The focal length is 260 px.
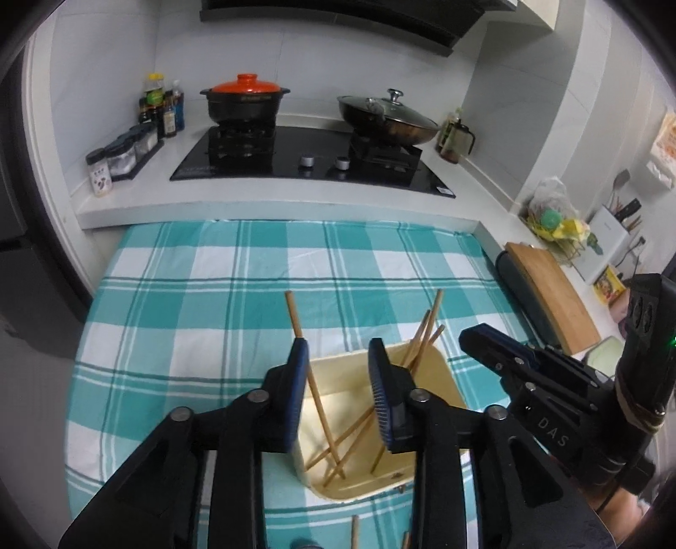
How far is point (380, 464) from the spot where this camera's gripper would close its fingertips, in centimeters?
23.0

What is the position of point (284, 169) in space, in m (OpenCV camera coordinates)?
(-0.118, -0.258, 0.563)

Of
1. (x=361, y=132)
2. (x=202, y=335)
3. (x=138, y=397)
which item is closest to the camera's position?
(x=138, y=397)

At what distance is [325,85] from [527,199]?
80.9cm

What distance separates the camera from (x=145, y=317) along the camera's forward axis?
0.32 meters

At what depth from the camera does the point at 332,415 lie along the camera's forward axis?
11.30 inches

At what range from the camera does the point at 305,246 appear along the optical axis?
1.574 ft

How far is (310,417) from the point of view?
281 millimetres

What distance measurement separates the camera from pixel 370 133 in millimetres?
612

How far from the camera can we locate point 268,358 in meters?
0.33

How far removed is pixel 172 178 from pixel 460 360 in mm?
681

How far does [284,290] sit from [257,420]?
0.34 m

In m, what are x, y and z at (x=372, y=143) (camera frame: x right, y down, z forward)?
(0.104, -0.385, 0.665)

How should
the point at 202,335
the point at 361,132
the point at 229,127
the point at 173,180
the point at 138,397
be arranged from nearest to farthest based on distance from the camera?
the point at 138,397
the point at 202,335
the point at 173,180
the point at 229,127
the point at 361,132

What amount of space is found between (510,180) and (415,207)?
457mm

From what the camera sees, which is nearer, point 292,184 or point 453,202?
point 292,184

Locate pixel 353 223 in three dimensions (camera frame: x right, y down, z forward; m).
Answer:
(0.038, -0.119, 0.547)

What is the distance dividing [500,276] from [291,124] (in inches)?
33.21

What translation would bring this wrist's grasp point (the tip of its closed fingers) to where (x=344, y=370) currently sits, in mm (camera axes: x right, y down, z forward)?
(9, 56, 118)

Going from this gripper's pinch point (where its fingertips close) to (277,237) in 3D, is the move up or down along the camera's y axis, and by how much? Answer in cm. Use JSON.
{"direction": "up", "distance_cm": 11.4}

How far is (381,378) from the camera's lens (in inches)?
3.76

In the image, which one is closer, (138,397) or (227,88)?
(138,397)

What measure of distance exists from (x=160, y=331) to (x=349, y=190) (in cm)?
46.1

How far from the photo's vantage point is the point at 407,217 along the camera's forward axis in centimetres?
56.3

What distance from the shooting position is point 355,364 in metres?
0.24

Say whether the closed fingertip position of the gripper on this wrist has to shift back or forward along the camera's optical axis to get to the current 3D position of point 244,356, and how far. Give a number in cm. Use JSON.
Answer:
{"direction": "forward", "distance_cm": 19.2}

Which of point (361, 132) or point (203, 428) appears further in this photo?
point (361, 132)
